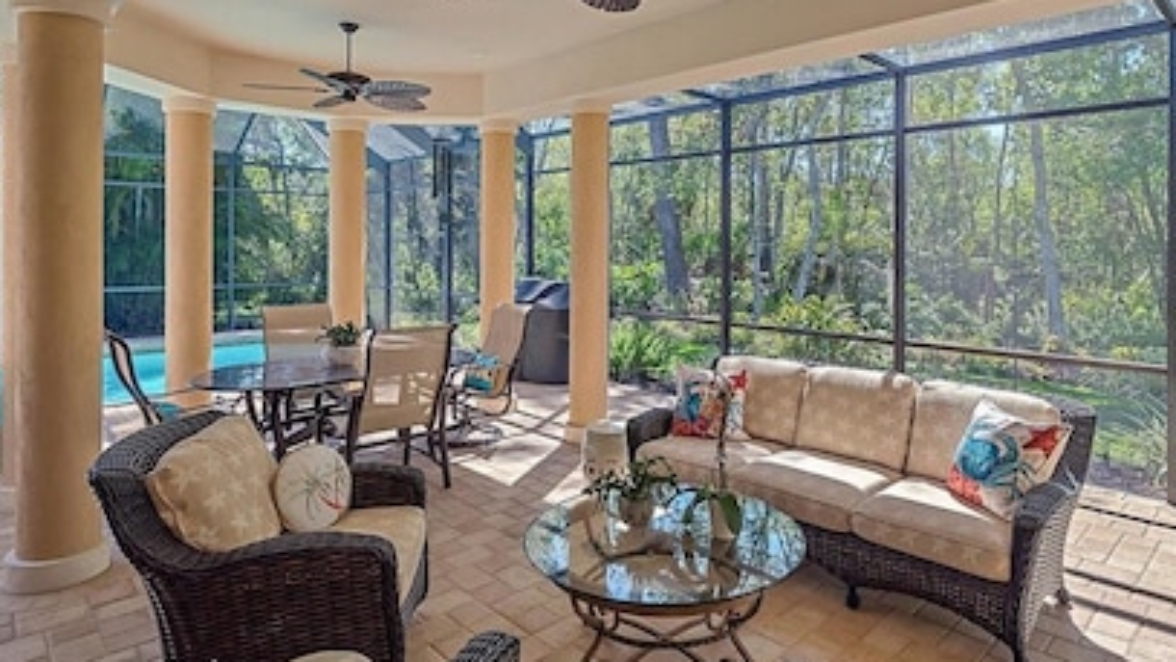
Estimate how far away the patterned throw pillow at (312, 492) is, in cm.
272.7
